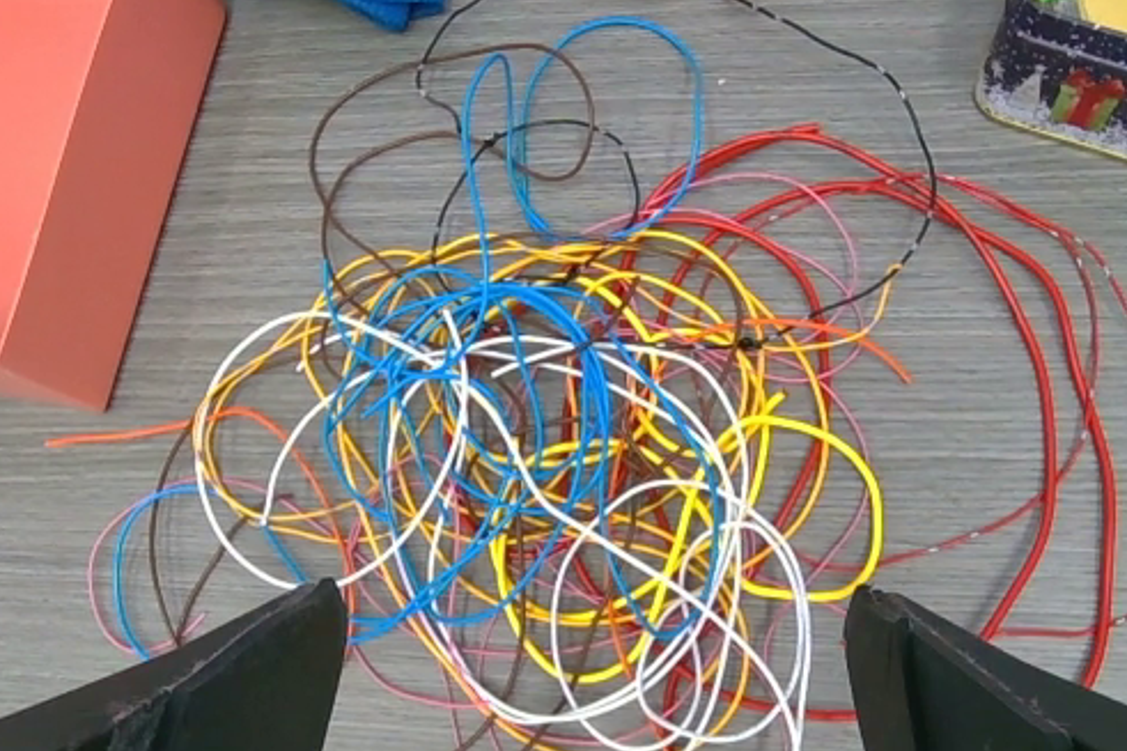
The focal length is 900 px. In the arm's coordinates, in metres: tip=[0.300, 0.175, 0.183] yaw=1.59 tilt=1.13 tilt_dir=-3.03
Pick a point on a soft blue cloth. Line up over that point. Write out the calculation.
Soft blue cloth: at (391, 1)
Going straight down, the gripper lands at: (683, 673)
Gap right in the image ≈ -0.112 m
Gap up in the image ≈ 0.263 m
Image right, in the arm's axes = (cos(yaw), sin(yaw)) = (cos(1.59), sin(1.59)) = (-0.019, 1.000)
Image up, in the arm's axes = (-sin(yaw), cos(yaw)) = (-1.000, -0.019)
Move = gap right × image right + gap up × image up = -0.112 × (-0.019, 1.000) + 0.263 × (-1.000, -0.019) = (-0.261, -0.117) m
Goal = tip + move = (0.300, 0.175) + (-0.261, -0.117) = (0.039, 0.058) m
Length of the move = √((-0.261)² + (-0.117)²) = 0.286 m
Lined up before the move (within 0.02 m)? 0.286 ≥ 0.02, so no
